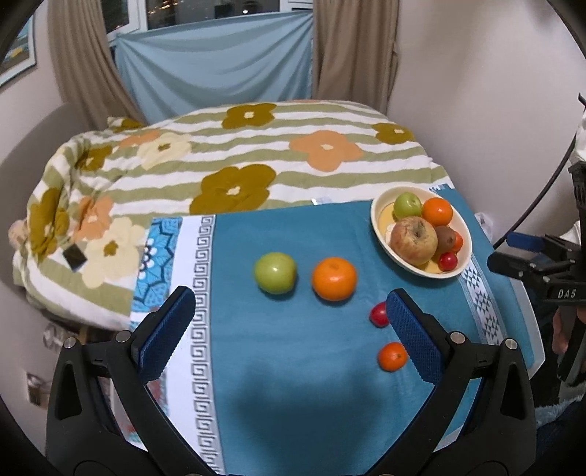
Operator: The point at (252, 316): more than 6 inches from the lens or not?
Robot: Yes.
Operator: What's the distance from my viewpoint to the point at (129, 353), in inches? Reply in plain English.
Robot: 2.1 inches, roughly.
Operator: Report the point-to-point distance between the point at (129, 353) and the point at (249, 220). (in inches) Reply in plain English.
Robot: Best guess: 12.9 inches.
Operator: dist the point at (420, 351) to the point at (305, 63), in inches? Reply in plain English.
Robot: Somewhere around 63.7 inches.
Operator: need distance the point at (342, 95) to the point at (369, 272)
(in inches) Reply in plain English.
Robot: Around 54.1 inches.
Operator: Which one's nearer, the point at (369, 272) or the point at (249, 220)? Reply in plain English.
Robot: The point at (369, 272) is closer.
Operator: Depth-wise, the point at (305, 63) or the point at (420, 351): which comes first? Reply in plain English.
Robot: The closer one is the point at (420, 351).
